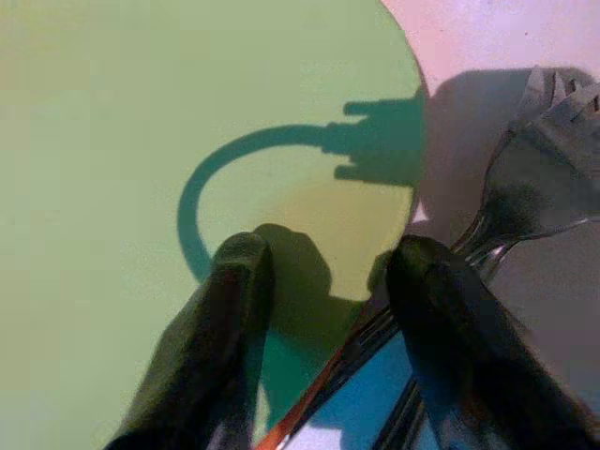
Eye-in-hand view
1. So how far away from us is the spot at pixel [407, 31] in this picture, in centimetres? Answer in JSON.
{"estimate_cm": 12.0}
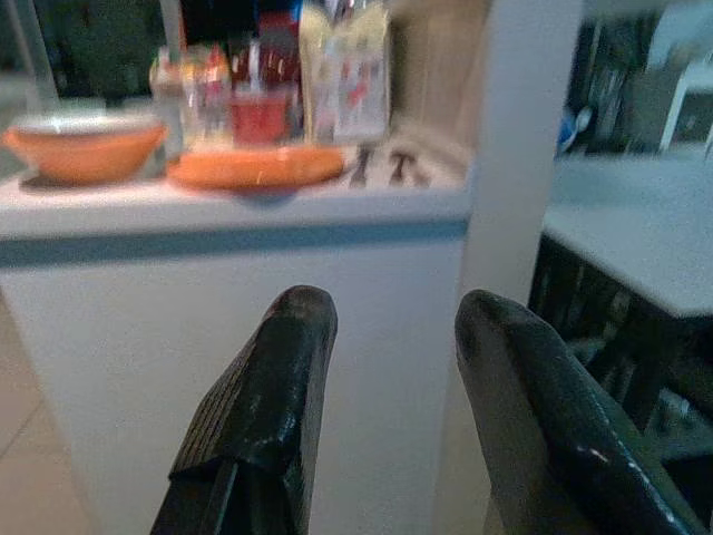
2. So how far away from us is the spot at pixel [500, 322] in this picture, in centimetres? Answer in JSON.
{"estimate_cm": 8.0}
